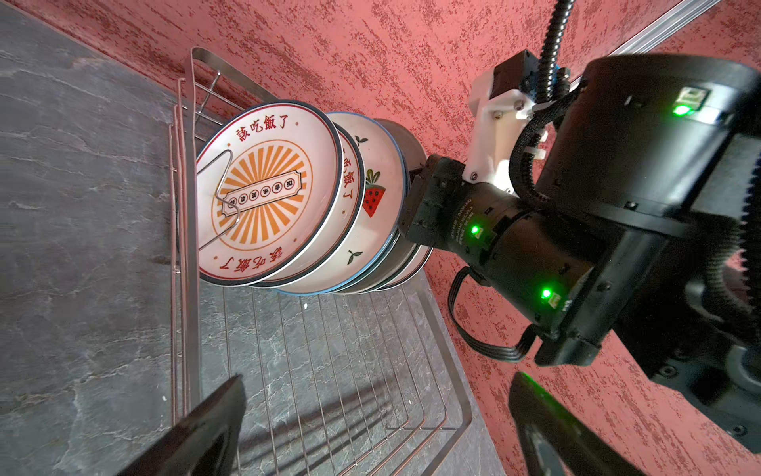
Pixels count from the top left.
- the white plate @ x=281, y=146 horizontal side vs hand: left
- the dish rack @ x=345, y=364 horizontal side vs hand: left
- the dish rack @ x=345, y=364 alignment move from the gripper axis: 4 cm left, then 22 cm down
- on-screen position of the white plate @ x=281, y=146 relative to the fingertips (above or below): above
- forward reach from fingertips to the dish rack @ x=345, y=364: 19 cm
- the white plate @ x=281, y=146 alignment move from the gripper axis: 10 cm left, then 4 cm up
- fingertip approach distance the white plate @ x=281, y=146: 22 cm
